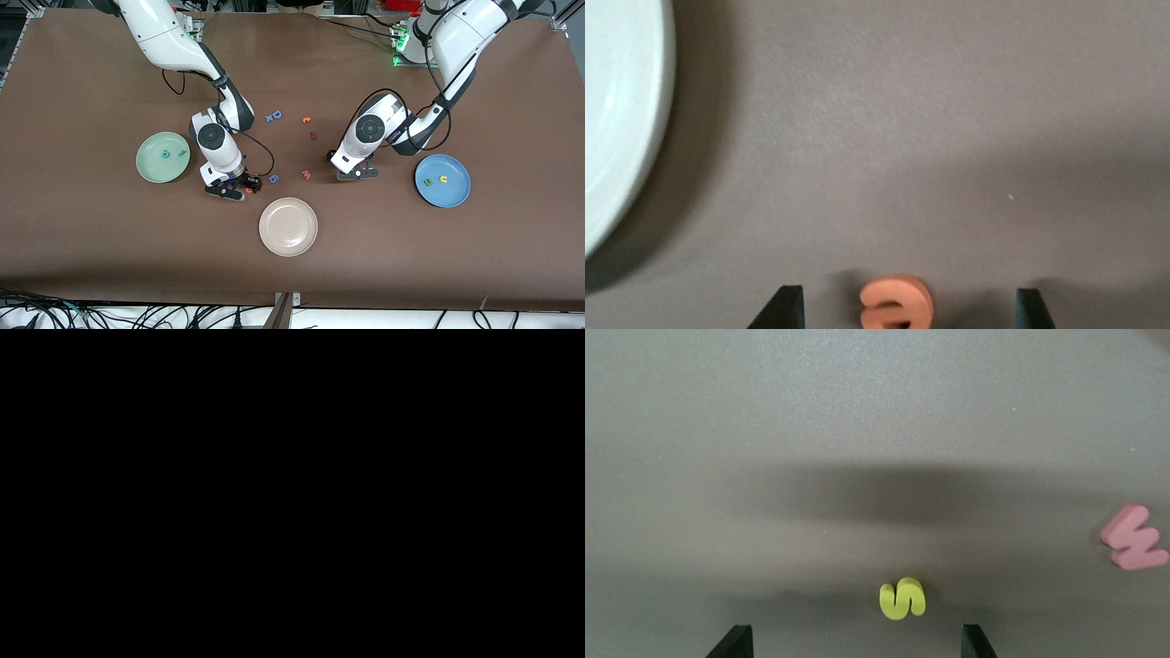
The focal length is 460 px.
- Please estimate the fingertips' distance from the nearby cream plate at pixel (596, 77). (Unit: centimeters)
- roughly 15.1 cm
